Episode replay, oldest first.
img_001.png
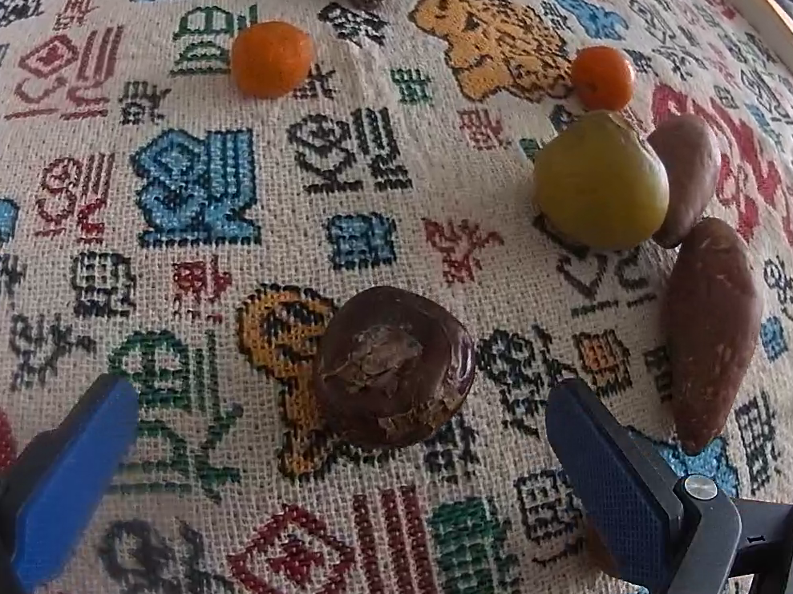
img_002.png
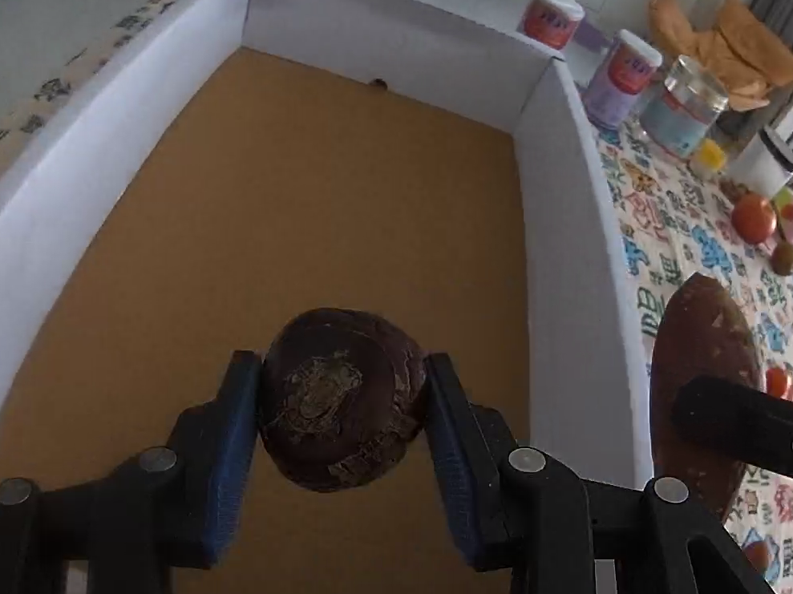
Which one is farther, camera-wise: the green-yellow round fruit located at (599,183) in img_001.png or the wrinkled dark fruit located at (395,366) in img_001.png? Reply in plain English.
The green-yellow round fruit sits farther back.

